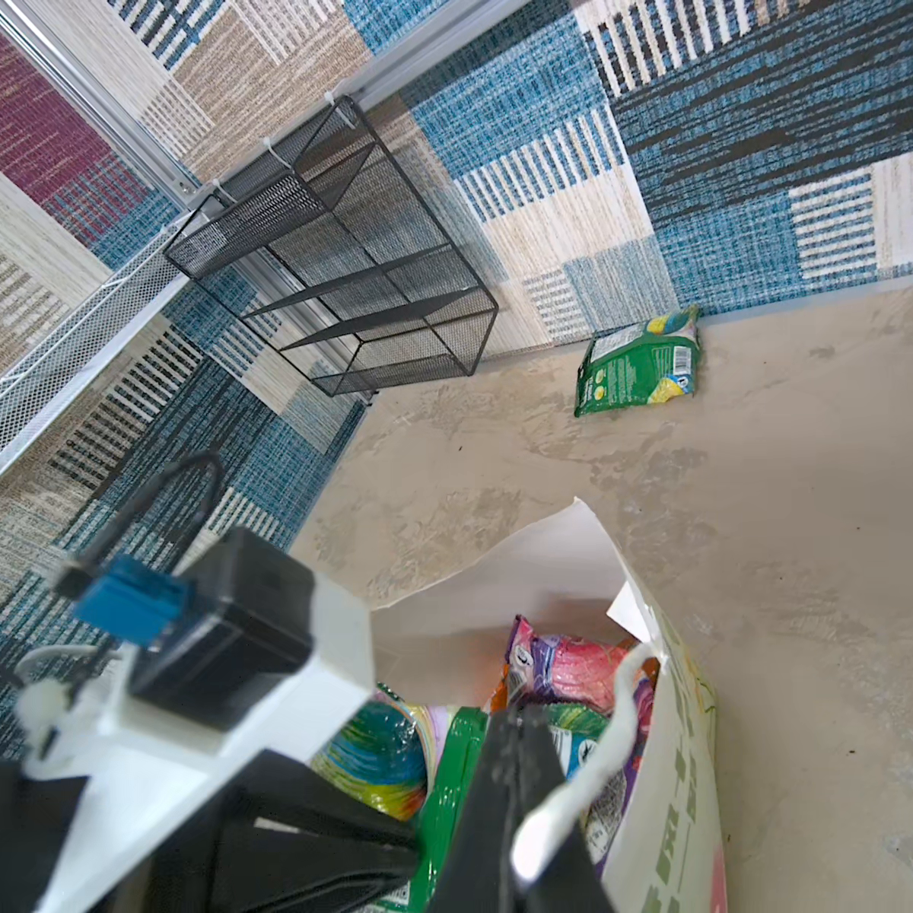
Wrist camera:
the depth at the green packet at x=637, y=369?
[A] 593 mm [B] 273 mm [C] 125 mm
[A]
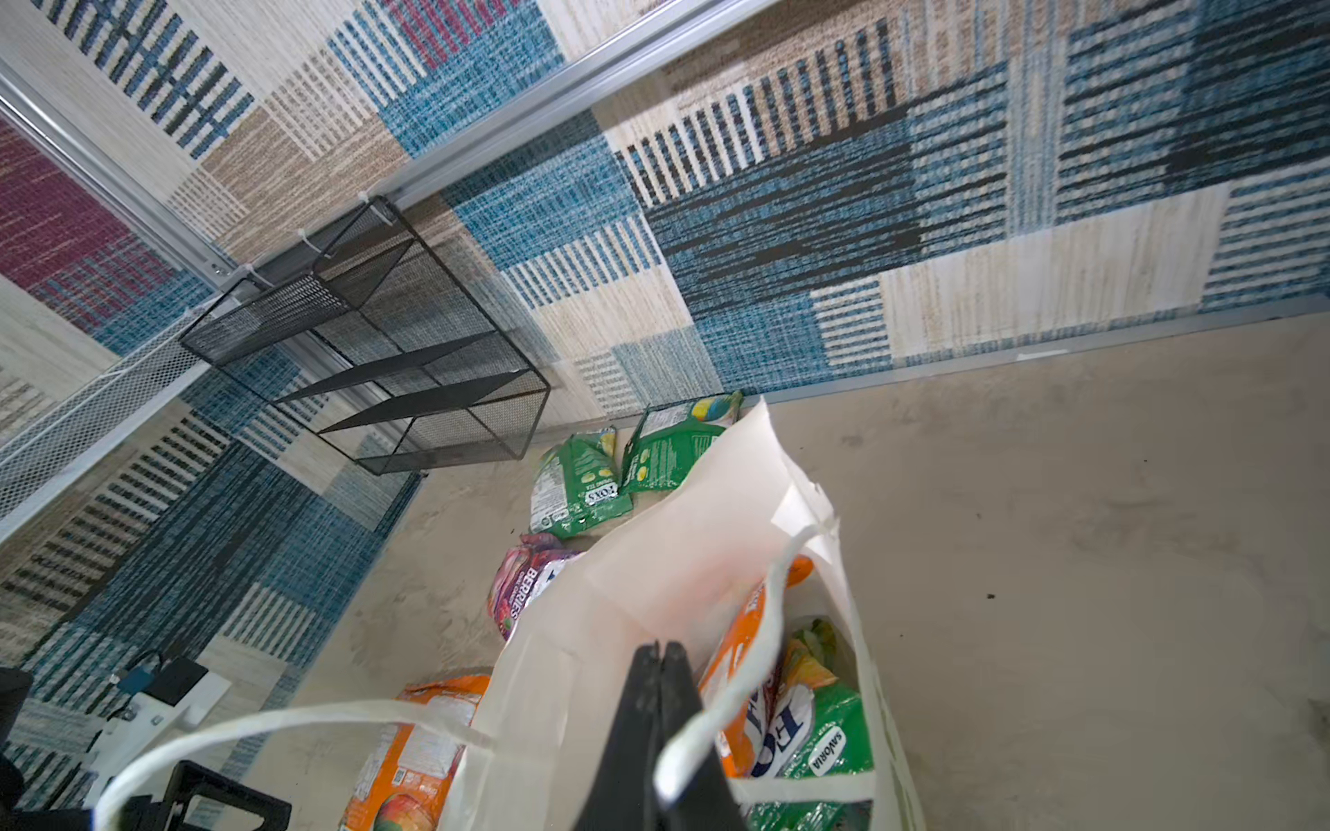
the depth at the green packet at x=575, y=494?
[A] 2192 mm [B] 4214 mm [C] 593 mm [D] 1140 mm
[C]
